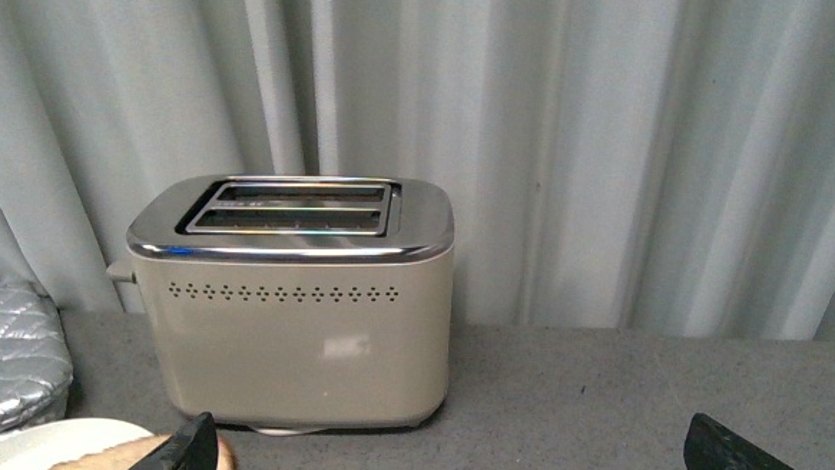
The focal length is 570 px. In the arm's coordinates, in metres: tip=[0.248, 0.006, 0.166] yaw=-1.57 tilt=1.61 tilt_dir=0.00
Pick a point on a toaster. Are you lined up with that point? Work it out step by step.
Toaster: pixel (298, 293)
Spot straight below the gripper: below the image
Offset right in the image ≈ -0.080 m
Offset up in the image ≈ 0.289 m
Image right, in the arm's axes = (cos(yaw), sin(yaw)) = (cos(-1.57), sin(-1.57)) = (0.001, -1.000)
Image up, in the arm's axes = (-sin(yaw), cos(yaw)) = (1.000, 0.001)
Move = offset right · image right + offset up · image up = -0.080 · (0.001, -1.000) + 0.289 · (1.000, 0.001) = (0.289, 0.080) m
Target = tip + move = (0.248, 0.006) + (0.289, 0.080) = (0.537, 0.086) m
Length of the move = √(0.289² + 0.080²) = 0.300 m
Lined up (within 0.02 m)? 0.300 ≥ 0.02, so no
